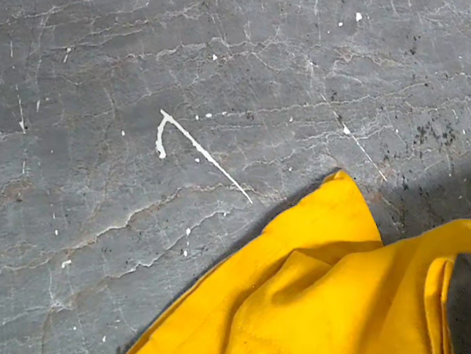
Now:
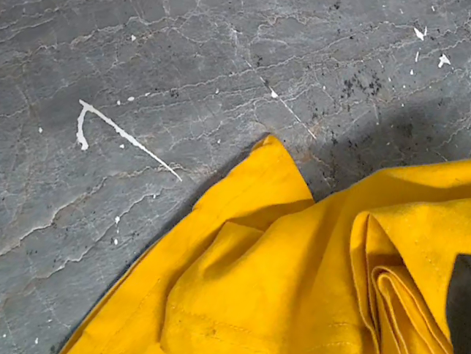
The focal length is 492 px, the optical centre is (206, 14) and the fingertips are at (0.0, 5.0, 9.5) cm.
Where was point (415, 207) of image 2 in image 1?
out of view
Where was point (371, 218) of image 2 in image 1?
[448, 265]
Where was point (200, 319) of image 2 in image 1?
[265, 344]
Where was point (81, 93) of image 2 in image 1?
[162, 103]
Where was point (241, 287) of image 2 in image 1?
[308, 318]
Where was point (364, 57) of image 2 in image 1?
[438, 106]
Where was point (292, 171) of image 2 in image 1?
[362, 209]
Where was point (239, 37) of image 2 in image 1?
[315, 70]
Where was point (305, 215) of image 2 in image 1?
[374, 256]
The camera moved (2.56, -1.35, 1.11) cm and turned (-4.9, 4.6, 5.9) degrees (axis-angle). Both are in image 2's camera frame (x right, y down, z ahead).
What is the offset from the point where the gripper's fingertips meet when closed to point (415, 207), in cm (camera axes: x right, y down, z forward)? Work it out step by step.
Same point in image 1: out of view, so can't triangulate
Depth ≈ 24.3 cm
Right of the camera ≈ 10.3 cm
Down from the camera ≈ 8.9 cm
From the fingertips = (right, down, depth) − fingertips = (10.3, 8.9, 24.3) − (0.0, 5.0, 9.5) = (10.3, 3.9, 14.8) cm
Between the fingers? no
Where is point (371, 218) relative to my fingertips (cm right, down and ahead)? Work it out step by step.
Same point in image 1: (448, 265)
Lens distortion: small
Corrected for the turn = (448, 265) rotated by (4.9, -4.6, -5.9) degrees = (414, 184)
Disparity in x = 414 − 371 = 43 px
Pixels from centre = 414 − 206 = 208 px
Depth = (focal length × move right − pixels from centre × move ahead) / disparity = (492 × 2.56 − 208 × 1.11) / 43 = (1259.52 − 230.88) / 43 = 1028.64 / 43 = 23.9 cm
Right of the camera ≈ 8.1 cm
Down from the camera ≈ 9.3 cm
From the fingertips = (right, down, depth) − fingertips = (8.1, 9.3, 23.9) − (0.0, 5.0, 9.5) = (8.1, 4.3, 14.4) cm
Between the fingers? no
